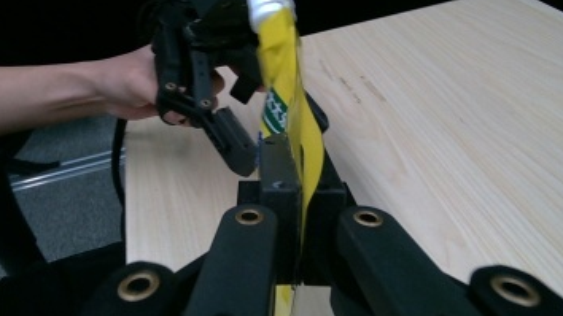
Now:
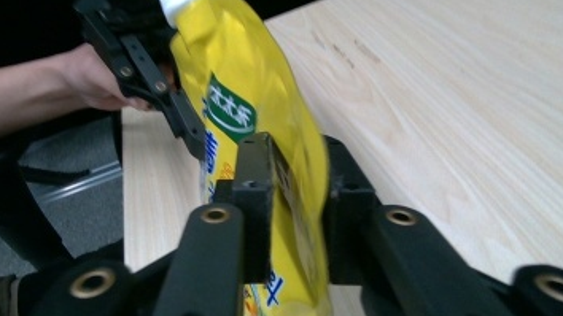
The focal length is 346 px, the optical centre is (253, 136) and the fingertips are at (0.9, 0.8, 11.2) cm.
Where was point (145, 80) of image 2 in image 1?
[194, 95]
